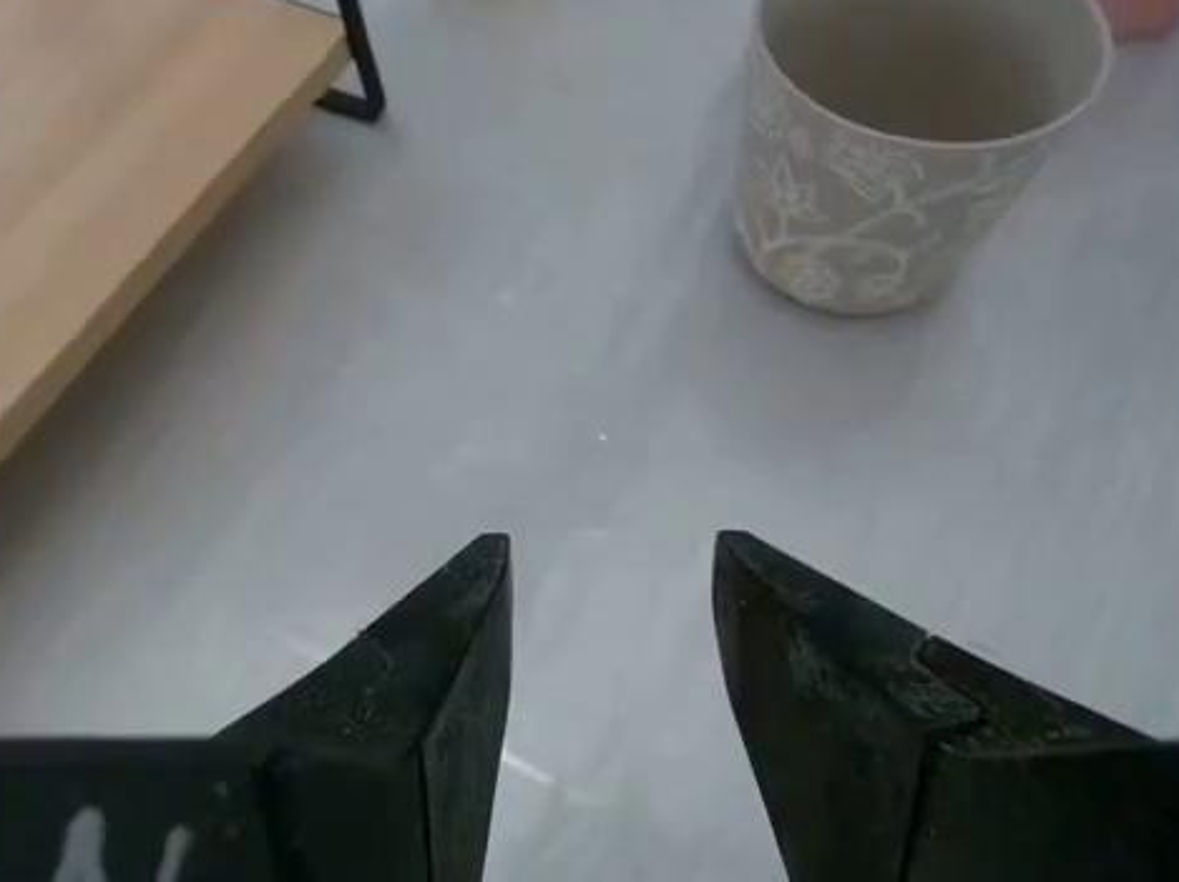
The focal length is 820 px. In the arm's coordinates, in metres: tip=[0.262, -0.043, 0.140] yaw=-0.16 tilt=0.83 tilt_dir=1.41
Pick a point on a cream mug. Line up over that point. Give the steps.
Cream mug: at (921, 76)
Where the gripper would land: (571, 733)
Offset right in the image ~ 0.131 m
Offset up in the image ~ 0.219 m
Image right, in the arm's axes = (cos(yaw), sin(yaw)) = (cos(-0.16), sin(-0.16)) = (0.987, -0.159)
Image up, in the arm's axes = (-sin(yaw), cos(yaw)) = (0.159, 0.987)
Move = offset right * image right + offset up * image up = 0.131 * (0.987, -0.159) + 0.219 * (0.159, 0.987) = (0.164, 0.195) m
Target = tip + move = (0.262, -0.043) + (0.164, 0.195) = (0.426, 0.152) m
Distance to move = sqrt(0.164**2 + 0.195**2) = 0.255 m
Lined up before moving (within 0.02 m)? 0.255 >= 0.02, so no
